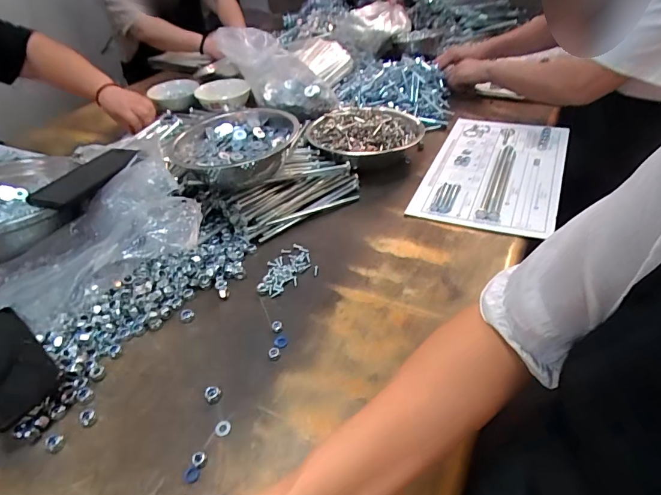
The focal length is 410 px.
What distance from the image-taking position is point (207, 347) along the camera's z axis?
528mm

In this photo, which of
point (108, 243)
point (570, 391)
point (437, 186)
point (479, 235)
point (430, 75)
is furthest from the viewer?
point (430, 75)

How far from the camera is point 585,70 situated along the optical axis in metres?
0.993

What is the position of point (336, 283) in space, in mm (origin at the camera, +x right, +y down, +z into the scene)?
(9, 53, 602)

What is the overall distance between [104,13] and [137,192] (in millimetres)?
1211

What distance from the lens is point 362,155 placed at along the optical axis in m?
0.772

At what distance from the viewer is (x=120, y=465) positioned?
1.380ft

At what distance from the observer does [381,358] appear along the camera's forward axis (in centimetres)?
49.2

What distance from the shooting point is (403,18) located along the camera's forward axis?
132.2cm

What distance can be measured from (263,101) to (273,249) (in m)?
0.369

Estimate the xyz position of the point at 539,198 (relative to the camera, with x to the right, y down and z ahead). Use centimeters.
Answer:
(35.1, -8.2, 69.5)

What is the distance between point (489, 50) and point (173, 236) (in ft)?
3.277

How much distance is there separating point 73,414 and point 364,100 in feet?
2.745

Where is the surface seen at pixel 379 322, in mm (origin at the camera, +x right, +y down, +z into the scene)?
(63, 97, 536)

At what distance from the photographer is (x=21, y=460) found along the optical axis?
43.1cm

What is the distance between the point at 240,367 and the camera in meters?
0.503

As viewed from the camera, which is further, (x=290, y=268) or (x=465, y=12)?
(x=465, y=12)

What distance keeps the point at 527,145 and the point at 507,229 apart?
0.932 ft

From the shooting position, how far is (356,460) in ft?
0.921

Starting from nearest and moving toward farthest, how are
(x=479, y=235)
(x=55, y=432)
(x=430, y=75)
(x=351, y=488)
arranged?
1. (x=351, y=488)
2. (x=55, y=432)
3. (x=479, y=235)
4. (x=430, y=75)

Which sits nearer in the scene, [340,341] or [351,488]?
[351,488]

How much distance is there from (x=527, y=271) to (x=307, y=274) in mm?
340

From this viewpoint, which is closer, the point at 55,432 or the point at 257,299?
the point at 55,432
